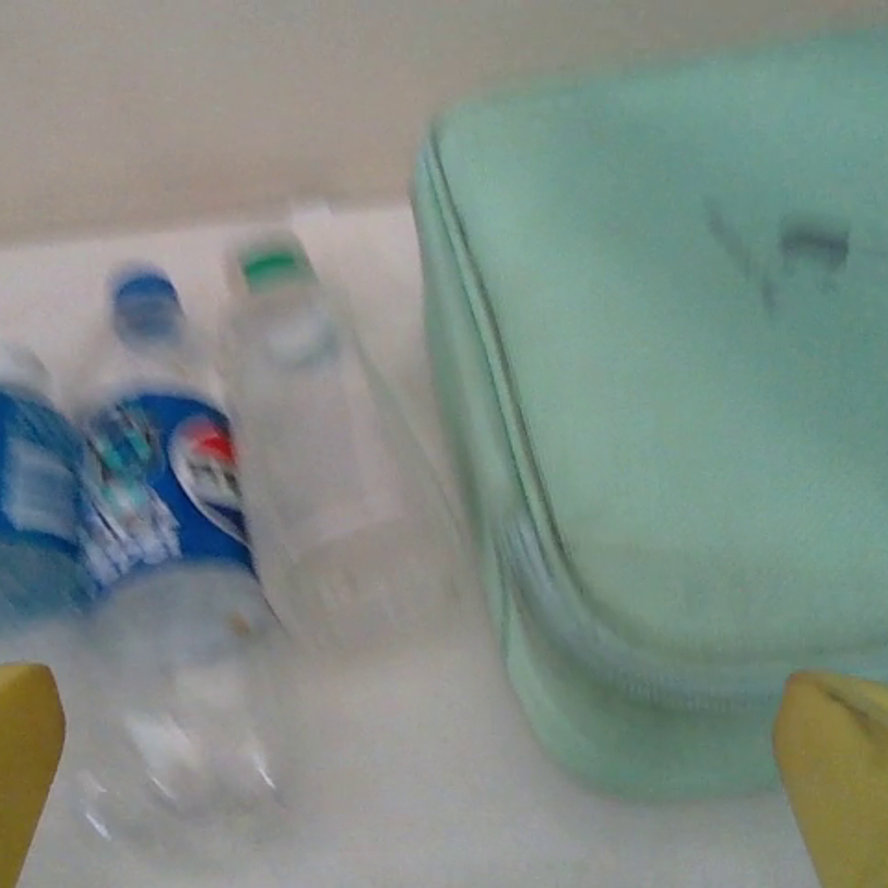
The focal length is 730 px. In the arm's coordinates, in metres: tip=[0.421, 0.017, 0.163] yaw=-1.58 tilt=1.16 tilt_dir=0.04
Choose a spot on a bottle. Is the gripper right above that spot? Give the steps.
Bottle: pixel (184, 633)
Spot straight below the gripper: (450, 808)
Error right in the picture ≈ -0.077 m
Error up in the picture ≈ 0.055 m
Picture right, in the arm's axes = (cos(yaw), sin(yaw)) = (cos(-1.58), sin(-1.58)) = (-0.009, -1.000)
Picture up, in the arm's axes = (-sin(yaw), cos(yaw)) = (1.000, -0.009)
Move = error right × picture right + error up × picture up = -0.077 × (-0.009, -1.000) + 0.055 × (1.000, -0.009) = (0.056, 0.077) m
Goal = tip + move = (0.421, 0.017) + (0.056, 0.077) = (0.477, 0.094) m
Distance to move = √(0.056² + 0.077²) = 0.095 m
Lined up (within 0.02 m)? 0.095 ≥ 0.02, so no
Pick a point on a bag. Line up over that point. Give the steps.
Bag: pixel (715, 276)
Spot straight below the gripper: (450, 808)
Error right in the picture ≈ 0.085 m
Error up in the picture ≈ 0.143 m
Picture right, in the arm's axes = (cos(yaw), sin(yaw)) = (cos(-1.58), sin(-1.58)) = (-0.009, -1.000)
Picture up, in the arm's axes = (-sin(yaw), cos(yaw)) = (1.000, -0.009)
Move = error right × picture right + error up × picture up = 0.085 × (-0.009, -1.000) + 0.143 × (1.000, -0.009) = (0.142, -0.086) m
Goal = tip + move = (0.421, 0.017) + (0.142, -0.086) = (0.563, -0.069) m
Distance to move = √(0.142² + (-0.086)²) = 0.166 m
Lined up before the move (within 0.02 m)? 0.166 ≥ 0.02, so no
